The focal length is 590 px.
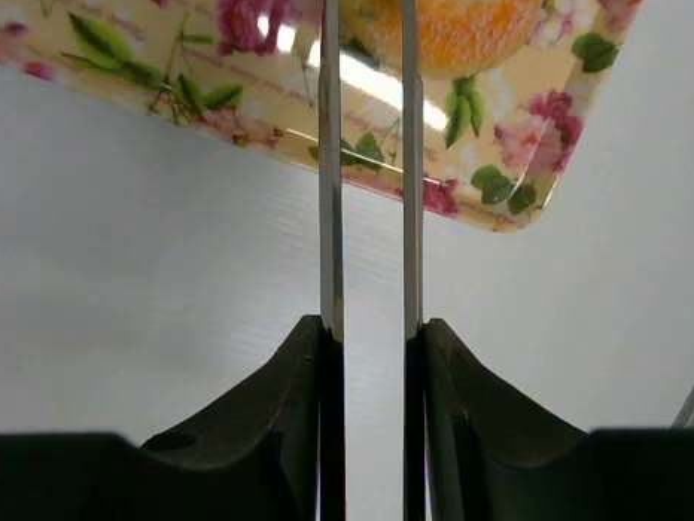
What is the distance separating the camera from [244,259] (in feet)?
0.907

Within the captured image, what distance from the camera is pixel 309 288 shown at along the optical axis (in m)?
0.288

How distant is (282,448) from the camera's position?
0.074m

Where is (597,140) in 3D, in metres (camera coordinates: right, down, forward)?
(0.129, -0.062, 0.292)

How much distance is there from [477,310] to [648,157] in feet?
0.407

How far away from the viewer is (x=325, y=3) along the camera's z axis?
0.232 metres

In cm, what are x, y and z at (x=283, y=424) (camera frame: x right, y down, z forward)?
(-0.9, 2.3, 8.3)

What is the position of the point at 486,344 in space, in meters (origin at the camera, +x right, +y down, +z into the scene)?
(0.078, 0.047, 0.325)

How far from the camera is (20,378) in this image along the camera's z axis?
0.903 feet

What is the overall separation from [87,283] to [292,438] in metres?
0.212

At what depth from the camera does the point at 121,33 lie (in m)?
0.230

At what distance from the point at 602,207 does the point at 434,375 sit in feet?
0.790

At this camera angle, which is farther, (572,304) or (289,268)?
(572,304)

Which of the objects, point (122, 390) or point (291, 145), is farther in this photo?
point (122, 390)

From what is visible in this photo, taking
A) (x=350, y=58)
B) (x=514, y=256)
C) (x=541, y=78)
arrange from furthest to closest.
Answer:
(x=514, y=256)
(x=541, y=78)
(x=350, y=58)

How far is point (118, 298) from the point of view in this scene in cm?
27.1

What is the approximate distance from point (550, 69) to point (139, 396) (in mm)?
253

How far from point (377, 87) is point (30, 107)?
5.53 inches

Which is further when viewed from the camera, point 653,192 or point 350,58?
point 653,192

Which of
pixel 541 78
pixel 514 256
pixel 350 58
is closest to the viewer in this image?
pixel 350 58

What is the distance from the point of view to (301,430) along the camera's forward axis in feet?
0.297

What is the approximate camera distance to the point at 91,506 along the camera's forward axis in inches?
1.35

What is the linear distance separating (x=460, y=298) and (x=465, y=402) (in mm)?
224
